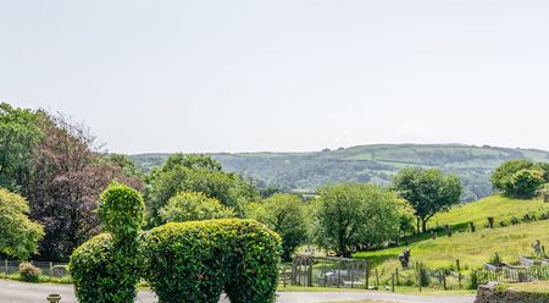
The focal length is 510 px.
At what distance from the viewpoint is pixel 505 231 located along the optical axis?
5410cm

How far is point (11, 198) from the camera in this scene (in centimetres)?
2859

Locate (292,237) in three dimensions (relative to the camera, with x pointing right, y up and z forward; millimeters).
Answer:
(1526, -8631, 52230)

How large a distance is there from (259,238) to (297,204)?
36242 millimetres

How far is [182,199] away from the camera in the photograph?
31.6 metres

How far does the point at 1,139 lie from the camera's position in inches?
1482

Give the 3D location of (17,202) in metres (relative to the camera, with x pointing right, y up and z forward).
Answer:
(-15.25, -3.01, 28.56)

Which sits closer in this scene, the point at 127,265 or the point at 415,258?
the point at 127,265

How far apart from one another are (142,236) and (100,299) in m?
2.43

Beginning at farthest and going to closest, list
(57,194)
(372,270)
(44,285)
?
(372,270) → (57,194) → (44,285)

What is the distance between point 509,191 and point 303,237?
38139 mm

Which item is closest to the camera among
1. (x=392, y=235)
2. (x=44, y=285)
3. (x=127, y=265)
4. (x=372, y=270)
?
(x=127, y=265)

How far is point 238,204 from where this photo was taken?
3939 cm

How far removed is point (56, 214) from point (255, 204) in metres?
22.6

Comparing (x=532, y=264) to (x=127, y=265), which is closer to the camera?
(x=127, y=265)

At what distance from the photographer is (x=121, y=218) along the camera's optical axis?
52.3ft

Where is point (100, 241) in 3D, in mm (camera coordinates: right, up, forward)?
(-5720, -2944, 16163)

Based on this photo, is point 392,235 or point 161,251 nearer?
point 161,251

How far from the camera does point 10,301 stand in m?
20.3

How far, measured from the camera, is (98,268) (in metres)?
15.8

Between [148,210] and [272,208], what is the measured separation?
14.8 m

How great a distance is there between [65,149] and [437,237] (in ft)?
145

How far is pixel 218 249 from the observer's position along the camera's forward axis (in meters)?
17.4
